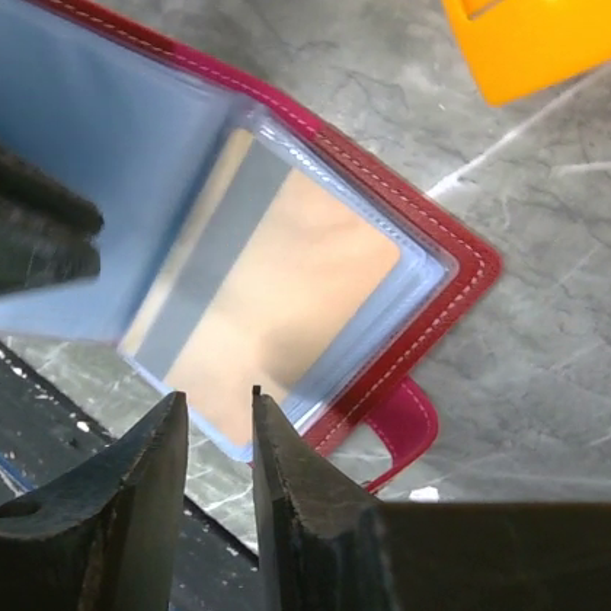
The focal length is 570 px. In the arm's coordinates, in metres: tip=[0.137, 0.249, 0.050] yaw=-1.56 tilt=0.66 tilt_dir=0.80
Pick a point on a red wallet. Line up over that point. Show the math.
Red wallet: pixel (381, 397)
Where the gripper would land: (268, 364)
Gap right in the image ≈ 0.034 m
Gap up in the image ≈ -0.004 m
Image right, in the arm's axes = (cos(yaw), sin(yaw)) = (cos(-1.56), sin(-1.56)) = (0.011, -1.000)
Image up, in the arm's axes = (-sin(yaw), cos(yaw)) = (1.000, 0.011)
Move = gap right × image right + gap up × image up = 0.034 × (0.011, -1.000) + (-0.004) × (1.000, 0.011) = (-0.004, -0.034) m
New position = tip + move = (0.137, 0.249) + (-0.004, -0.034) = (0.133, 0.215) m
Length of the move = √((-0.004)² + (-0.034)²) = 0.034 m
Already lined up (within 0.02 m)? 0.034 ≥ 0.02, so no
